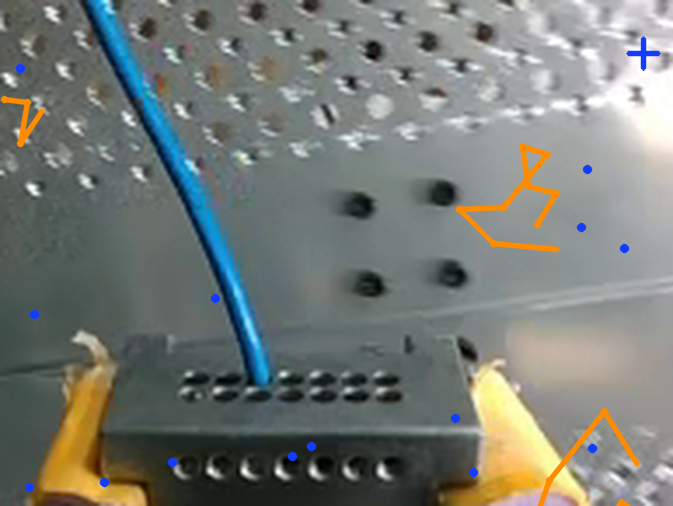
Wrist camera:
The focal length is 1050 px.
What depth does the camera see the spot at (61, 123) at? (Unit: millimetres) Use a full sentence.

Measured from the camera, the spot at (61, 123) is 378 millimetres away.

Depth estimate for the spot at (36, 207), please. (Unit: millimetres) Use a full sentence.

The estimated depth of the spot at (36, 207) from the camera is 383 millimetres.

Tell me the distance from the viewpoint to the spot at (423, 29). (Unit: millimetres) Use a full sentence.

The distance from the camera to the spot at (423, 29) comes out to 379 millimetres.

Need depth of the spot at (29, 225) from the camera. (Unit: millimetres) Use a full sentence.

The camera sees the spot at (29, 225) at a depth of 384 millimetres.

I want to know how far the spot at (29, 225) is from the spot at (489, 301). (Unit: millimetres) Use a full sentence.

The estimated distance from the spot at (489, 301) to the spot at (29, 225) is 174 millimetres.

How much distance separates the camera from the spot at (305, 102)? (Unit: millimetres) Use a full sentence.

In this image, the depth of the spot at (305, 102) is roughly 381 millimetres.

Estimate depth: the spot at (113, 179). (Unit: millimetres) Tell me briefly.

The spot at (113, 179) sits 382 millimetres from the camera.

